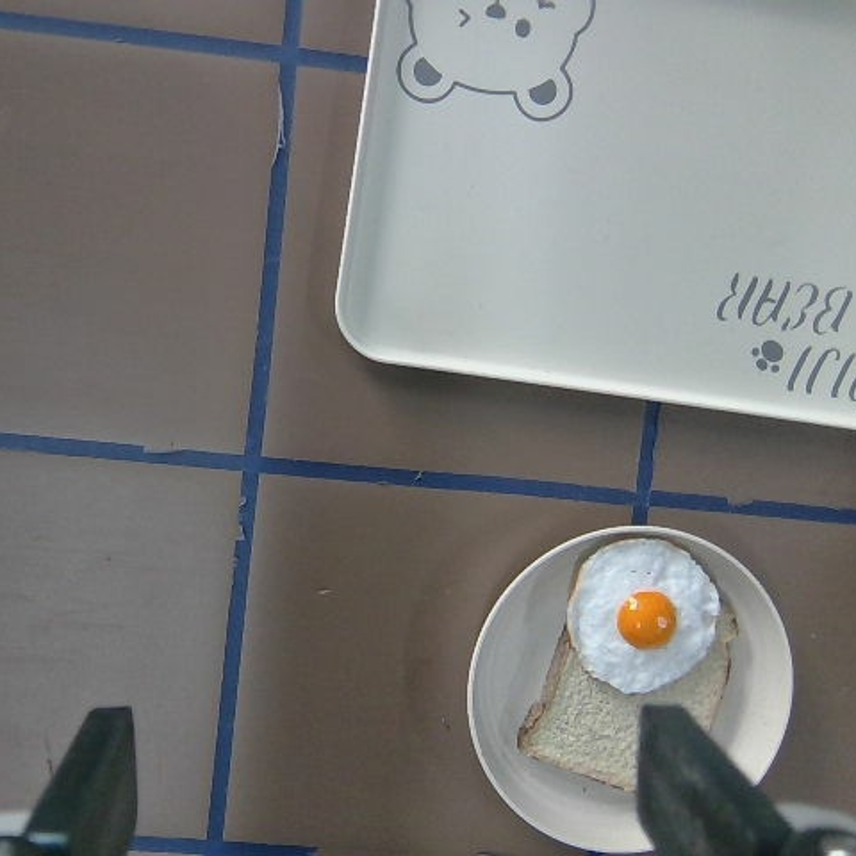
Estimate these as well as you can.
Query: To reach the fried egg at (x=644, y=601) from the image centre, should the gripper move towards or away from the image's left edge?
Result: away from
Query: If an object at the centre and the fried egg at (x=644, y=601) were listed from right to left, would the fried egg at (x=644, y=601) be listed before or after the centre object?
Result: before
